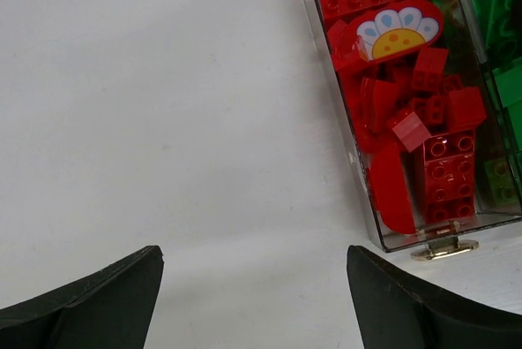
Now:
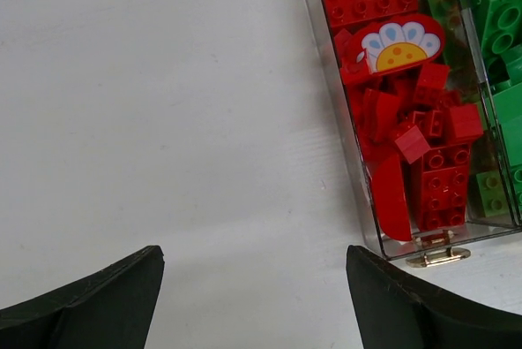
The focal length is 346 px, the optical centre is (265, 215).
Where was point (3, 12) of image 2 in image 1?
[15, 27]
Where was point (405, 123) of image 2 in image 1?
[402, 110]
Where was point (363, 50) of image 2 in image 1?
[358, 39]
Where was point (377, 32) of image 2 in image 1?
[373, 19]
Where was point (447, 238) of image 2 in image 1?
[453, 228]
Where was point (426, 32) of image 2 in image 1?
[423, 16]
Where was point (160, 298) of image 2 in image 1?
[165, 297]
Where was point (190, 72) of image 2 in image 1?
[189, 73]
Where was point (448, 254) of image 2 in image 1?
[455, 246]
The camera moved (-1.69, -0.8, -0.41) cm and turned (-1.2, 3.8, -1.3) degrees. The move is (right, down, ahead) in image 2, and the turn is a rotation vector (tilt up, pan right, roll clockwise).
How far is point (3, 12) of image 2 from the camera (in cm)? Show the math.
Match in image 1: (15, 27)
Lens distortion: small
Corrected for the turn = (15, 27) rotated by (1.2, -3.8, 1.3) degrees = (-20, 1)
Disparity in x = -20 - 3 = -23 px
Pixels from centre = -20 - 265 = -285 px
Depth = (focal length · move right - pixels from centre · move ahead) / disparity = (346 · (-1.69) - (-285) · (-0.41)) / (-23) = (-584.74 - 116.85) / (-23) = -701.59 / (-23) = 30.5 cm
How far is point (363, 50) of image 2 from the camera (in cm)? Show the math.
Match in image 1: (358, 39)
Lens distortion: small
Corrected for the turn = (358, 39) rotated by (1.2, -3.8, 1.3) degrees = (339, 35)
Disparity in x = 339 - 363 = -24 px
Pixels from centre = 339 - 265 = 74 px
Depth = (focal length · move right - pixels from centre · move ahead) / disparity = (346 · (-1.69) - 74 · (-0.41)) / (-24) = (-584.74 - (-30.34)) / (-24) = -554.4 / (-24) = 23.1 cm
